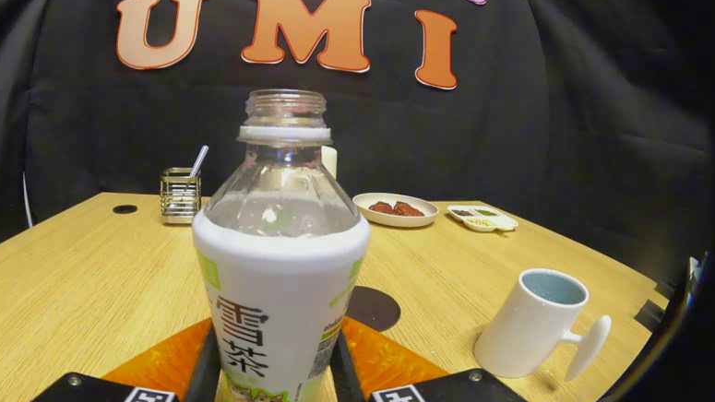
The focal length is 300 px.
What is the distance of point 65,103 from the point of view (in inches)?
18.56

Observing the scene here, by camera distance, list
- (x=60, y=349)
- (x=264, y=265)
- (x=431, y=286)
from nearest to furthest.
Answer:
(x=264, y=265) → (x=60, y=349) → (x=431, y=286)

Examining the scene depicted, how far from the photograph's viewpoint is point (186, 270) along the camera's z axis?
0.313 metres

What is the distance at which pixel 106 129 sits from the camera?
1.809 feet

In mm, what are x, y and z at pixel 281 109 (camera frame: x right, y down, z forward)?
(-22, -32, 87)

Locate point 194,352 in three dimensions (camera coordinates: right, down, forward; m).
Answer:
(-0.060, 0.072, 0.094)

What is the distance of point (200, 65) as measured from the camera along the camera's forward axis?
1.924ft

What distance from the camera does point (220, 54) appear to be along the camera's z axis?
1.950 feet

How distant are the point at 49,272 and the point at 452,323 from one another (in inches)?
18.40

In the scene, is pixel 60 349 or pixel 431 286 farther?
pixel 431 286

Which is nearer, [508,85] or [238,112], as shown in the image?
[238,112]

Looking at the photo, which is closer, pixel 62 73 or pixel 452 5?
pixel 62 73

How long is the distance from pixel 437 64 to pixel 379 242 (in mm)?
637

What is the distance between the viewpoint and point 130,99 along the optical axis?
555 millimetres

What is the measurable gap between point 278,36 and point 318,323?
750 millimetres

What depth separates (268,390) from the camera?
3.94 inches

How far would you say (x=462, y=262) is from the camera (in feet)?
1.429

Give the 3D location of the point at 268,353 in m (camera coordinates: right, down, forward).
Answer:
(-0.028, 0.063, 0.091)

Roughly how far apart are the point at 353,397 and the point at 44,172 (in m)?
0.942

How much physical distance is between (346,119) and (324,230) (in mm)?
685

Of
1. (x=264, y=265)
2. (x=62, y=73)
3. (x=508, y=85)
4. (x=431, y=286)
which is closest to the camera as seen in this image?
(x=264, y=265)

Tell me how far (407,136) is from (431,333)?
2.063ft

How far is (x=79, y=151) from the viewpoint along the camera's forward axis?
531mm
